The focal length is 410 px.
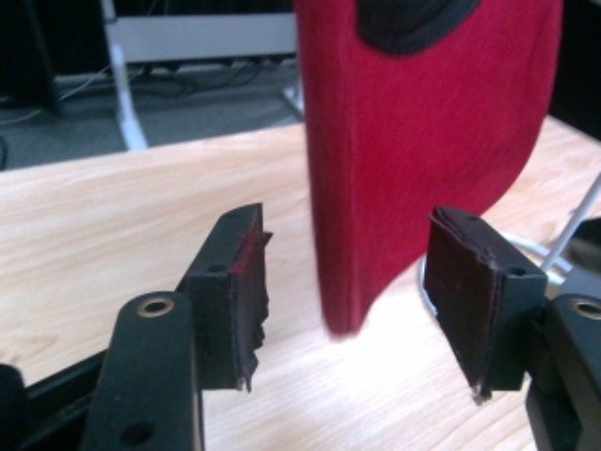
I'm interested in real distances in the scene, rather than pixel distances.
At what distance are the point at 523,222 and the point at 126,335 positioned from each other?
0.395m

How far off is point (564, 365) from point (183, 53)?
1700 mm

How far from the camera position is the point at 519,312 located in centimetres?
7.3

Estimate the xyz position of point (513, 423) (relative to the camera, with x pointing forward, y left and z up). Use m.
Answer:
(0.229, -0.122, -0.114)

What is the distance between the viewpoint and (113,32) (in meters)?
1.382

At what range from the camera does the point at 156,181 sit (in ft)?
1.206

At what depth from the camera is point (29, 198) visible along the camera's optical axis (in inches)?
13.06

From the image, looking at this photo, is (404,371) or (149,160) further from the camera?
(149,160)

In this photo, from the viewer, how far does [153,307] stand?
7.0 cm

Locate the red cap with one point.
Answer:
(419, 141)

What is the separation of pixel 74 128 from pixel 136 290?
1.538 metres

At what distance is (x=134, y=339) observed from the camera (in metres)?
0.062

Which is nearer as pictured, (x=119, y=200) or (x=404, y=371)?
(x=404, y=371)

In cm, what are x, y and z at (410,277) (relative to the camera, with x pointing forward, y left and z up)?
(30.9, -8.4, -3.9)

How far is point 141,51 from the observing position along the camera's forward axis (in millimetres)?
1478

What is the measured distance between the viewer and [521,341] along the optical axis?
75mm

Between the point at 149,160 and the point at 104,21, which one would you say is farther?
the point at 104,21

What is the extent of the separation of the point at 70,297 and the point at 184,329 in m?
0.241
